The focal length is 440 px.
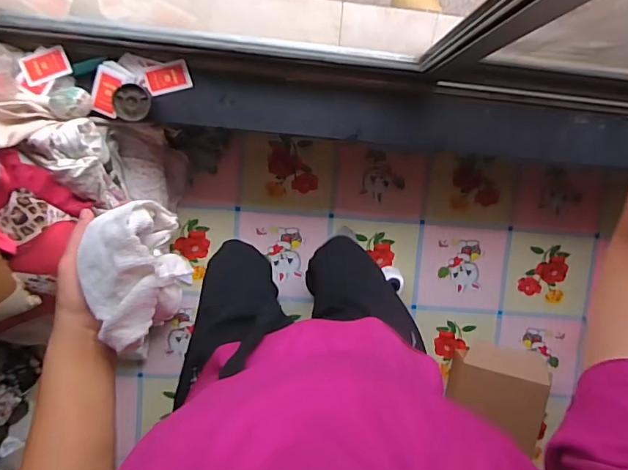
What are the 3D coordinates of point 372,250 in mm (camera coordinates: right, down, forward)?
(173, 42, 1298)

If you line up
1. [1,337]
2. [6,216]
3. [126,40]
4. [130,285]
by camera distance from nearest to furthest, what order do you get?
[130,285], [6,216], [126,40], [1,337]

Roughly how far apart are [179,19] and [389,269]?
31.68 inches

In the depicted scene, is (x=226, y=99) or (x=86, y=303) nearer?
(x=86, y=303)

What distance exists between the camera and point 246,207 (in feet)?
4.176

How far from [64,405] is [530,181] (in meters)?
1.305

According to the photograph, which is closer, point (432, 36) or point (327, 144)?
point (432, 36)

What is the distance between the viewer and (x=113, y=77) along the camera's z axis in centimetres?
92.9

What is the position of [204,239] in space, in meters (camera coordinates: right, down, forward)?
(-0.304, 0.011, 1.264)

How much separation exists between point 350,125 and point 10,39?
0.698 m

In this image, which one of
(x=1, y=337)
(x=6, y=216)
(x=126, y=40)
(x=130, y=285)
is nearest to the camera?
(x=130, y=285)

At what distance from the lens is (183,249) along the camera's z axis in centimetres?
125.3

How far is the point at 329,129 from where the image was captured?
39.30 inches

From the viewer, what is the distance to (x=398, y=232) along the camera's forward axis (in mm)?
1306

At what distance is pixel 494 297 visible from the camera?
1327mm

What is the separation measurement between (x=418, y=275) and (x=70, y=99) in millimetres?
977

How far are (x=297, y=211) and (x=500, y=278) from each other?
64.7 cm

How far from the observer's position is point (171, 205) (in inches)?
46.61

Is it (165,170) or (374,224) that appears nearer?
(165,170)

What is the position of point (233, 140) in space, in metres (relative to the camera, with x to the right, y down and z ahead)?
(-0.219, -0.259, 1.216)

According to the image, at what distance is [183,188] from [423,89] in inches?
27.36

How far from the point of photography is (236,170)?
1.248 meters

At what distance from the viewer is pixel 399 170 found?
50.21 inches
